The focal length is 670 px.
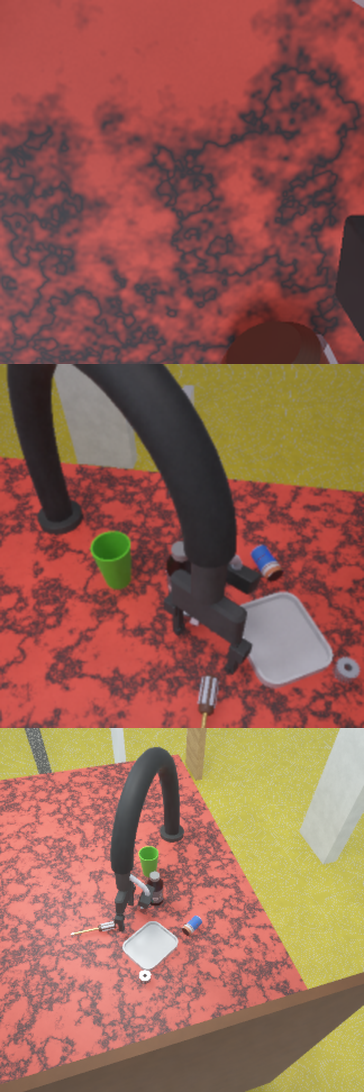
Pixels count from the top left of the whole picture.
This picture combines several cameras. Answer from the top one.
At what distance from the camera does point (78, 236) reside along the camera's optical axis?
0.454 ft

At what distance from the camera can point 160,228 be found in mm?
140

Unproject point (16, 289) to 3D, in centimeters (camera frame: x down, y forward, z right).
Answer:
(2.3, 14.2, -3.6)

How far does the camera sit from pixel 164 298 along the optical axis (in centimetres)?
14.7

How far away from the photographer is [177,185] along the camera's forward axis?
0.136 m

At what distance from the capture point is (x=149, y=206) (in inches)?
5.42

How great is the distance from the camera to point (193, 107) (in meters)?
0.130

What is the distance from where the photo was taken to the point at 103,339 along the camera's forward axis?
0.150 metres

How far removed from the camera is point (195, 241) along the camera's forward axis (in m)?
0.142

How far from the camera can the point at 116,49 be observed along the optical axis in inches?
4.86
